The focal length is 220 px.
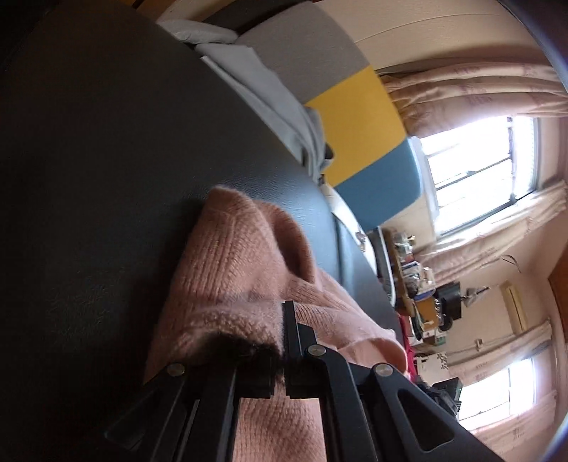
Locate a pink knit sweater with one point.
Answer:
(241, 269)

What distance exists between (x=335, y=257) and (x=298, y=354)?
0.248m

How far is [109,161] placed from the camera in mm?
88

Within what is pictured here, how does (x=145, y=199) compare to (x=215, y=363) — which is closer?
(x=215, y=363)

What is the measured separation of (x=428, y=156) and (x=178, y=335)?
60.96 inches

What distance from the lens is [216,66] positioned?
0.365 meters

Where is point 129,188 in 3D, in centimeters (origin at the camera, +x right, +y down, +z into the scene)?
(-8.3, -3.2, 9.7)

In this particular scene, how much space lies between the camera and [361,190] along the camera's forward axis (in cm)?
94.6

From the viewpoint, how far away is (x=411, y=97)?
699mm

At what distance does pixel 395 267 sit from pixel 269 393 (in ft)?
4.861

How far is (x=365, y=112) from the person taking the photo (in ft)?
2.316

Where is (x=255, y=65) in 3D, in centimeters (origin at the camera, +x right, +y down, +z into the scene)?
(-6.8, -51.5, 45.9)

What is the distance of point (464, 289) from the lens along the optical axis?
188.0cm

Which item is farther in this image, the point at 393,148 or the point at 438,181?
the point at 438,181

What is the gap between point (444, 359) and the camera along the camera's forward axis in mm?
2036

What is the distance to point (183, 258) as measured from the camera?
0.104 metres

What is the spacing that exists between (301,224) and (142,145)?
0.193 metres

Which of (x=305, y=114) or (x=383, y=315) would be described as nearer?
(x=383, y=315)
